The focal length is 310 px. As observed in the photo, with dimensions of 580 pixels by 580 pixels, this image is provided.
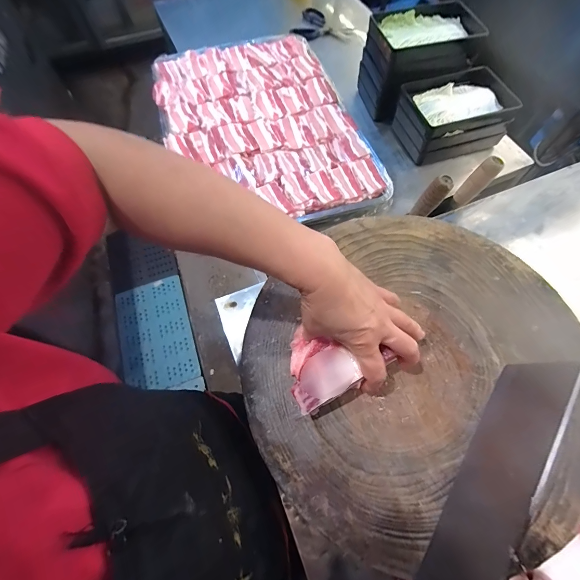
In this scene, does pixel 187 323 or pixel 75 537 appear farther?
pixel 187 323

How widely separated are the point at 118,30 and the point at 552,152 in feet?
8.076

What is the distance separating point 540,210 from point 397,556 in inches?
24.33

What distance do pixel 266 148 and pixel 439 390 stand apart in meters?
0.524

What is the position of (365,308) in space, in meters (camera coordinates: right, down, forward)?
(0.068, 0.017, 0.279)

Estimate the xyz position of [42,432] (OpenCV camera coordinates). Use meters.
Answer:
(-0.129, 0.074, 0.160)

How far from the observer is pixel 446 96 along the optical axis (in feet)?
1.923

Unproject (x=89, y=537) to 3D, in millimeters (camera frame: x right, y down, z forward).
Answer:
(-93, 114, 142)

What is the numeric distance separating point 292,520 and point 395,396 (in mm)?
239

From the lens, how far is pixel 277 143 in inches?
24.29

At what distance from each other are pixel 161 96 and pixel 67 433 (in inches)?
28.24

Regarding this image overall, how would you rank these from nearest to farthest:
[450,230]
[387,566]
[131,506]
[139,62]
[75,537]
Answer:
[75,537] < [131,506] < [387,566] < [450,230] < [139,62]

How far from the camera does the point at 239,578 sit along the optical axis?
21.8 centimetres

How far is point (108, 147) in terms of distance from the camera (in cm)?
22.4

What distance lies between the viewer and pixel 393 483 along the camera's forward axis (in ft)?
1.022

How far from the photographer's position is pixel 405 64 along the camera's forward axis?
0.566 meters

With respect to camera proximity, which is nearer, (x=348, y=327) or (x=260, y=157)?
(x=348, y=327)

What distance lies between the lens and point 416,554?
28.5cm

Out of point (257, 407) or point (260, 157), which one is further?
point (260, 157)

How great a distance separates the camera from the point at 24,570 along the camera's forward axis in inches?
4.90

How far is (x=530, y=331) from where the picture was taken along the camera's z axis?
0.371m

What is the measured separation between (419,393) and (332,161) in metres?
0.442

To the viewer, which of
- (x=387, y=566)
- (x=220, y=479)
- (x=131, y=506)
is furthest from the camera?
(x=387, y=566)
